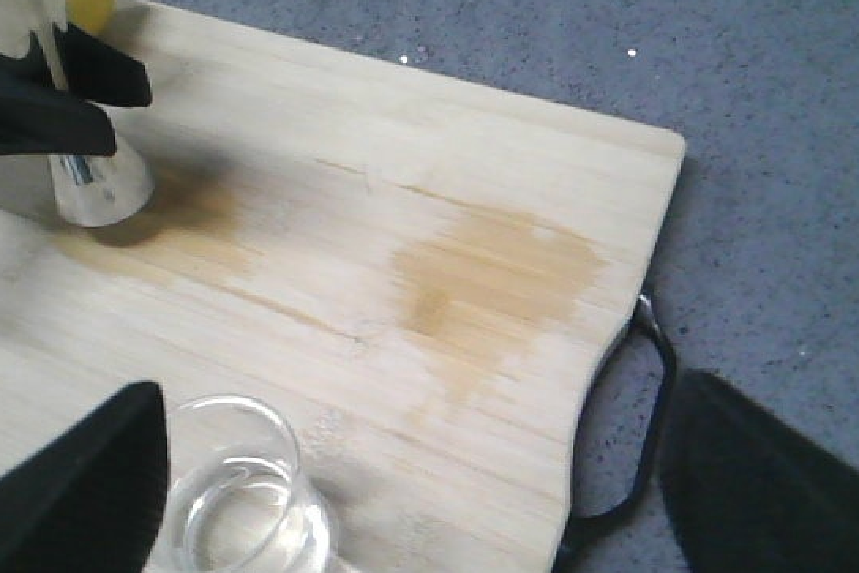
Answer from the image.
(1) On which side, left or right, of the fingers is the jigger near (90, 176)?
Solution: left
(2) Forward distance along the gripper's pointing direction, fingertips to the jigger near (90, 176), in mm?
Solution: 193 mm
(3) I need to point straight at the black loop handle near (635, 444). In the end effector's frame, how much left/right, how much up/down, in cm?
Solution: right by 7.6 cm, then down by 10.1 cm
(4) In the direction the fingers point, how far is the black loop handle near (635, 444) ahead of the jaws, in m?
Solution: 0.132 m
